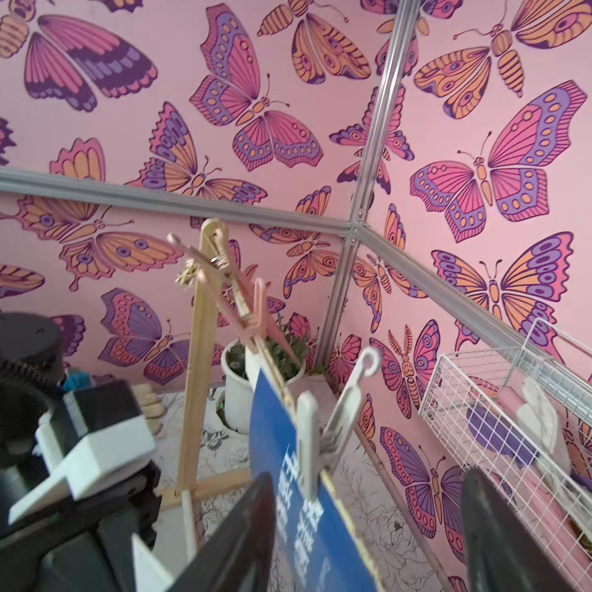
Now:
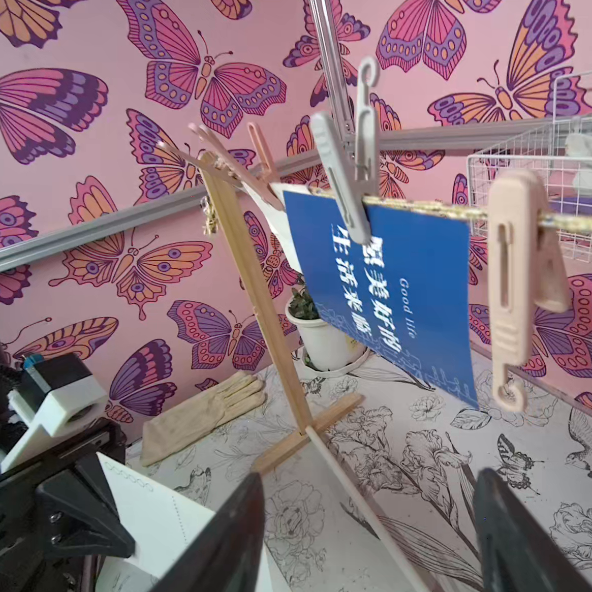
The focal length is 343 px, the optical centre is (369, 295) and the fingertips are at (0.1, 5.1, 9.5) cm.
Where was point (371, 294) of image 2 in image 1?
[297, 531]
